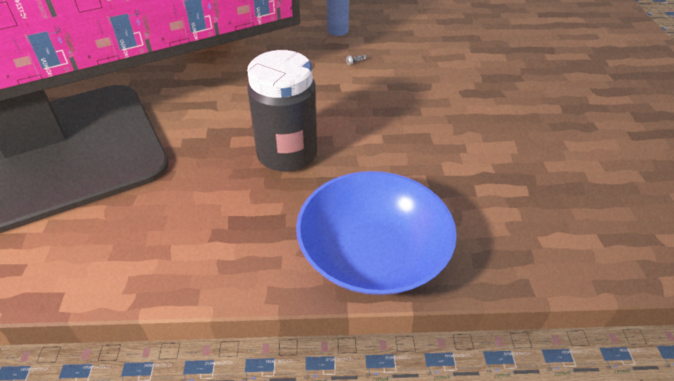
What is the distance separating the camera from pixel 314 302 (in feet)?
1.31

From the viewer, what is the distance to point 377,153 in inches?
20.56

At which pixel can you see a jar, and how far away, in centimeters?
(283, 109), 44.3 centimeters

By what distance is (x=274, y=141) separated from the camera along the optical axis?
0.47 meters

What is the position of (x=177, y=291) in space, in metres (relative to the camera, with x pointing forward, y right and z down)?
(0.406, -0.125, 0.079)

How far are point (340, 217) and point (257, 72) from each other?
0.466 feet

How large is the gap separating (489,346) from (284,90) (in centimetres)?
113.8

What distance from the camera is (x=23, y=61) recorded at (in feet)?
1.45

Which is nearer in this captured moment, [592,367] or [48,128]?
[48,128]

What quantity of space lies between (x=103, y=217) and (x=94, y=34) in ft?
0.53

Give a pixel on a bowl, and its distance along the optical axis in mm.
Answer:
(376, 232), 444 mm

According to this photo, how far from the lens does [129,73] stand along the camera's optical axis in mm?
620

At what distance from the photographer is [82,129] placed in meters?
0.53

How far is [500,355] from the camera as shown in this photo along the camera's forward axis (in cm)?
134.1

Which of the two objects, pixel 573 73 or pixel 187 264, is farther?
pixel 573 73

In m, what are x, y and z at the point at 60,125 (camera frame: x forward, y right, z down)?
(0.523, -0.279, -0.066)

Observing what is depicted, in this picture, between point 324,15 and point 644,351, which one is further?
point 644,351

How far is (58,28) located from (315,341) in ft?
3.56

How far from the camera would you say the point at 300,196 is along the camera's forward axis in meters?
0.48
